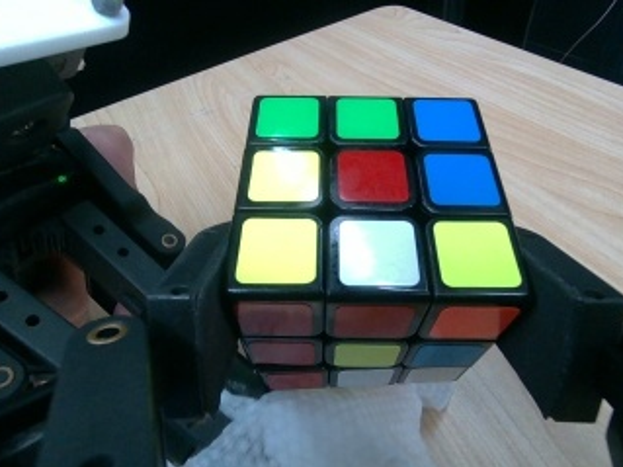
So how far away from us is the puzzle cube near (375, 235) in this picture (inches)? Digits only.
2.8
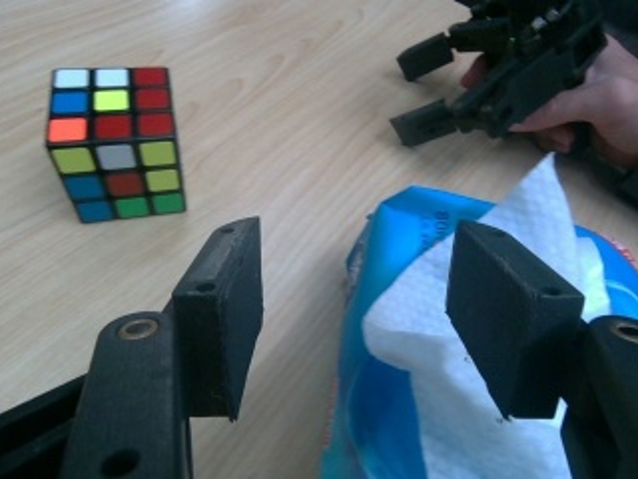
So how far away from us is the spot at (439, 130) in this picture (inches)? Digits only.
11.2
